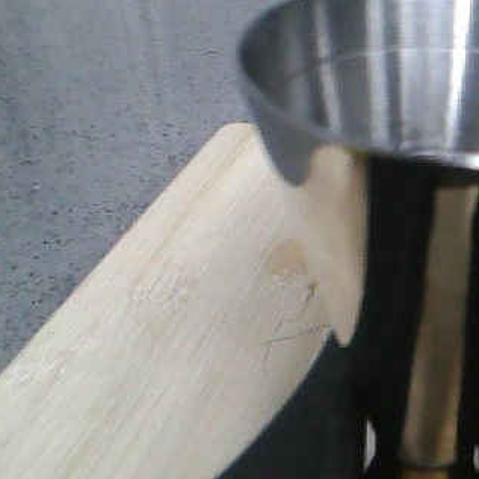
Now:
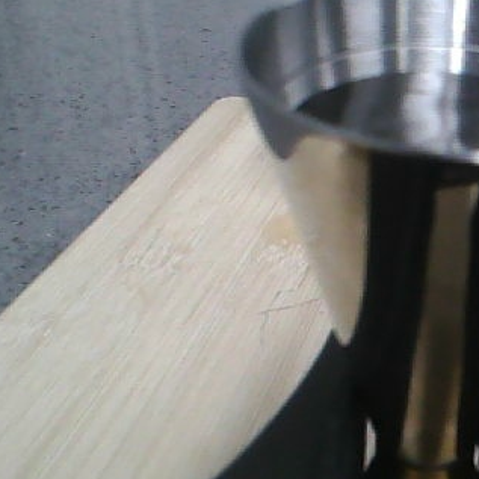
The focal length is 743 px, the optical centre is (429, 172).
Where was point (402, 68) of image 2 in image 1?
moved
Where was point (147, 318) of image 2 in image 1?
[156, 352]
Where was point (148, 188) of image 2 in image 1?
[156, 220]
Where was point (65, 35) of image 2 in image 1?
[75, 63]
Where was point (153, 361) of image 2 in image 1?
[162, 396]
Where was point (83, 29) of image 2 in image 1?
[93, 56]
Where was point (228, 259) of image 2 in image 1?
[233, 290]
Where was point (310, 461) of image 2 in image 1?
on the gripper
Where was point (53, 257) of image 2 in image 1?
[68, 290]
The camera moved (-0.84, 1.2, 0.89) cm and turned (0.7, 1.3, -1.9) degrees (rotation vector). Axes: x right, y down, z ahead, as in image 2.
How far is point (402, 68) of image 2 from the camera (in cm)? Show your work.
Match in image 1: it moved, so can't triangulate
Estimated depth ≈ 10.0 cm
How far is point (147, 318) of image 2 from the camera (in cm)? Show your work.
Match in image 1: (156, 352)
Lens distortion: small
Corrected for the turn = (156, 352) rotated by (-0.7, -1.3, 1.9) degrees = (130, 354)
Shift in y = 354 - 318 = 36 px
Pixels from centre = 354 - 172 = 182 px
Depth = (focal length · move down - pixels from centre · move ahead) / shift = (743 · 1.2 - 182 · 0.89) / 36 = (891.6 - 161.98) / 36 = 729.62 / 36 = 20.3 cm
